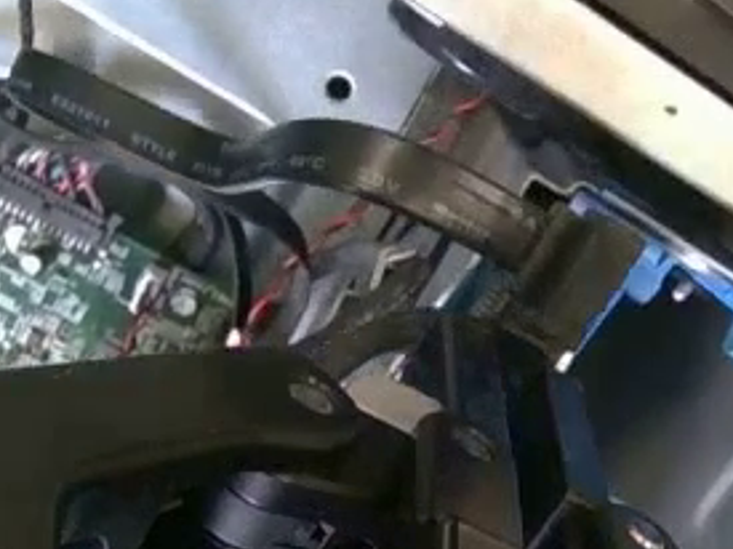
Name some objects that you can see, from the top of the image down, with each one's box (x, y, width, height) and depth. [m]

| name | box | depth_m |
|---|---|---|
| black flat cable | [5, 51, 536, 221] | 0.110 |
| blue plastic latch | [621, 243, 53, 61] | 0.153 |

